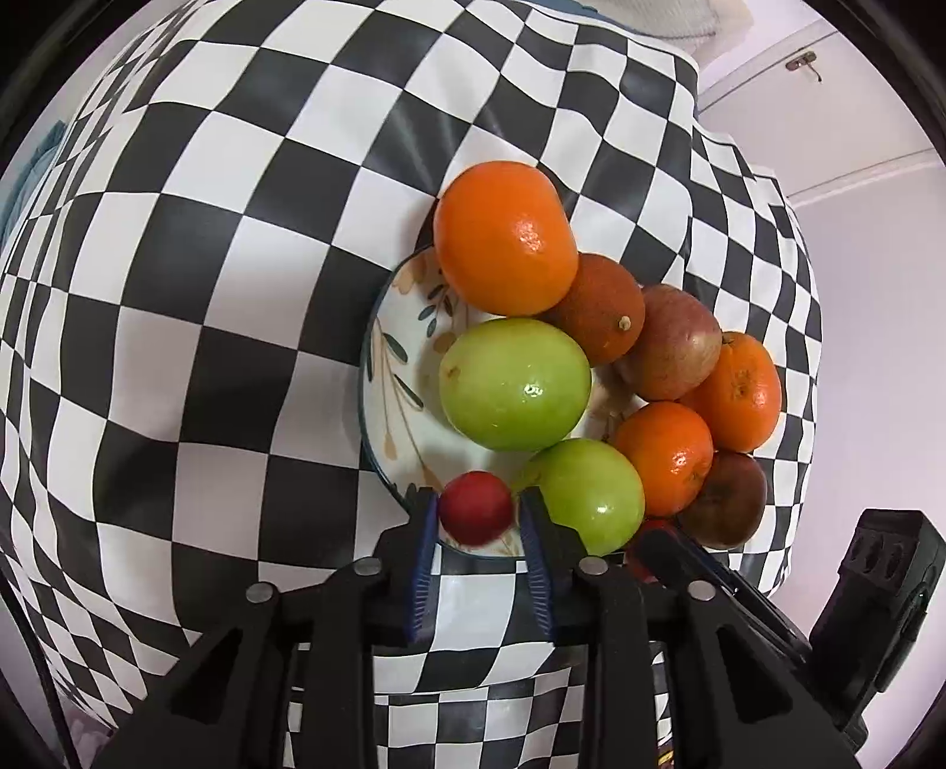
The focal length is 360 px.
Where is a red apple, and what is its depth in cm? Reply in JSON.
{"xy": [474, 508], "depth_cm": 11.4}
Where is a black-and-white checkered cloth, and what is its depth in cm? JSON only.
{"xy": [218, 222], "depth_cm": 9.7}
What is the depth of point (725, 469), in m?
0.176
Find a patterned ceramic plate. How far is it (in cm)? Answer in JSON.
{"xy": [412, 444], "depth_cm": 14.3}
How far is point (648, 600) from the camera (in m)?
0.069
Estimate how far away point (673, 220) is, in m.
0.184
